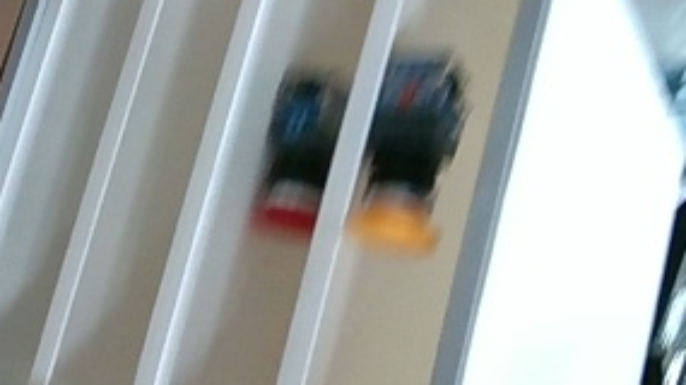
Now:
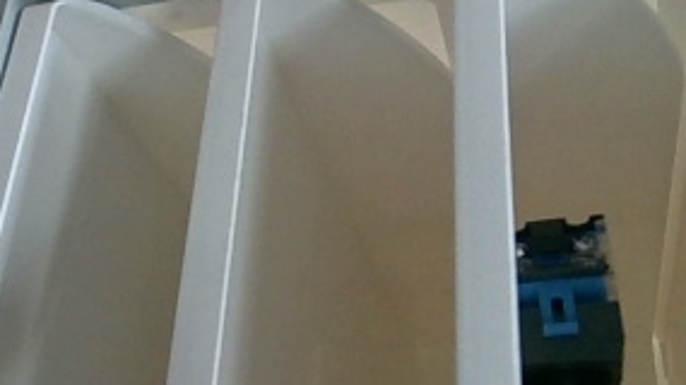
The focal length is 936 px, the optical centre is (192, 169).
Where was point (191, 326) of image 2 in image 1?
[117, 108]
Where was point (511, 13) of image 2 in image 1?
out of view
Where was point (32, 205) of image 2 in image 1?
[71, 34]
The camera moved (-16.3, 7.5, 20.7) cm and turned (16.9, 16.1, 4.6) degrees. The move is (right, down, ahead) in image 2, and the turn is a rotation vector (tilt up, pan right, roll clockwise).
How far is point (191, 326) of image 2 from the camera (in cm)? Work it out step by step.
In image 1: (117, 108)
Lens distortion: small
Without the rotation = (117, 108) rotated by (-16.9, -16.1, -4.6) degrees = (-162, 413)
Parallax in x = -162 - 191 = -353 px
Pixels from centre = -162 - 192 = -354 px
Depth = (focal length * move right - pixels from centre * move ahead) / parallax = (936 * (-16.3) - (-354) * 20.7) / (-353) = (-15256.8 - (-7327.8)) / (-353) = -7929 / (-353) = 22.5 cm
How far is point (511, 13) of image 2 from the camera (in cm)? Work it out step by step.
In image 1: out of view, so can't triangulate
Depth by eye: about 26.1 cm
